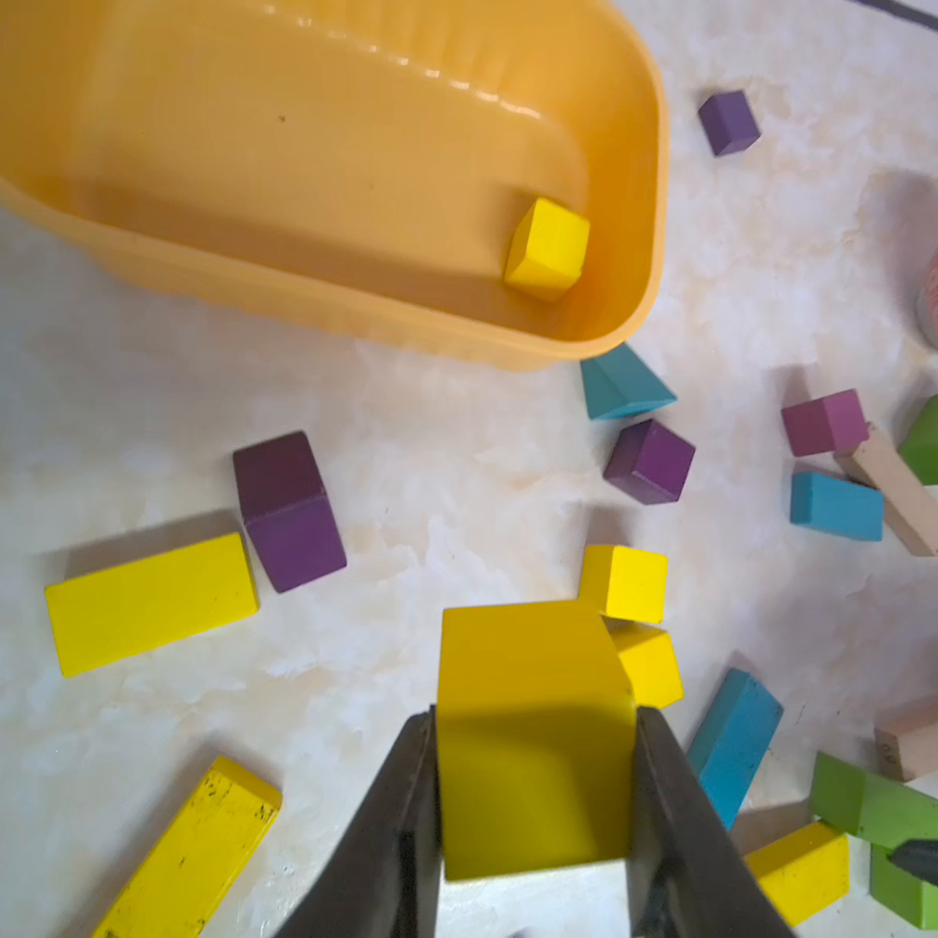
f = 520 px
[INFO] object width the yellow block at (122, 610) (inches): 1.2
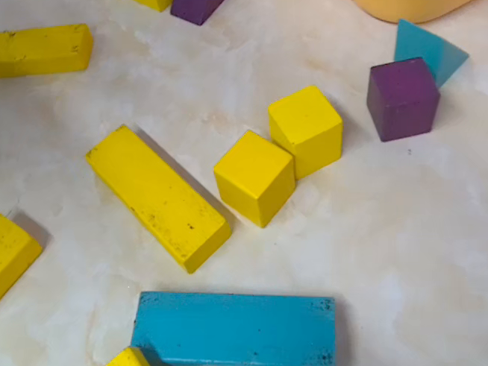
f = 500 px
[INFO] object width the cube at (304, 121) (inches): 1.4
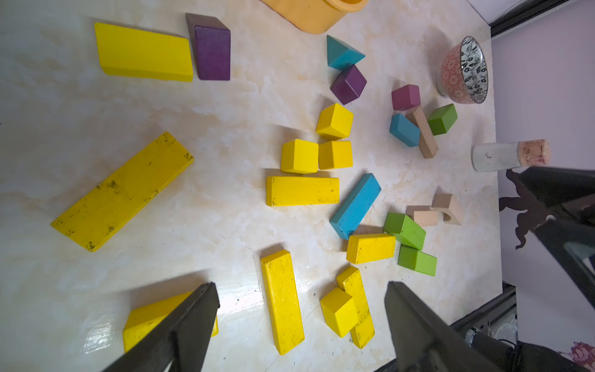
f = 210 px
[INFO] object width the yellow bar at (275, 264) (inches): 1.2
